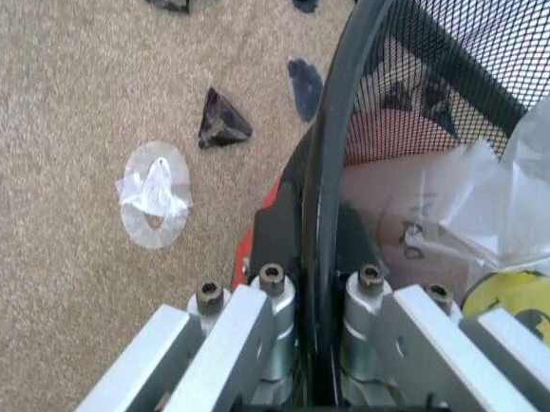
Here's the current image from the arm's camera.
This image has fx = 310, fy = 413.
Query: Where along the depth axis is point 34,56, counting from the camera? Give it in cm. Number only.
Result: 29.9
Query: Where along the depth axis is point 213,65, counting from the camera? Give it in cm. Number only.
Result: 36.4
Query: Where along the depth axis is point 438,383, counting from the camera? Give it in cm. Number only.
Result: 6.4
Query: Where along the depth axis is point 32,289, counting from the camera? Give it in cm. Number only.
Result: 28.3
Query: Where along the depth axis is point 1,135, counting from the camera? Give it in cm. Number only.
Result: 28.4
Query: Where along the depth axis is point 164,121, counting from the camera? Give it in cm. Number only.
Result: 33.8
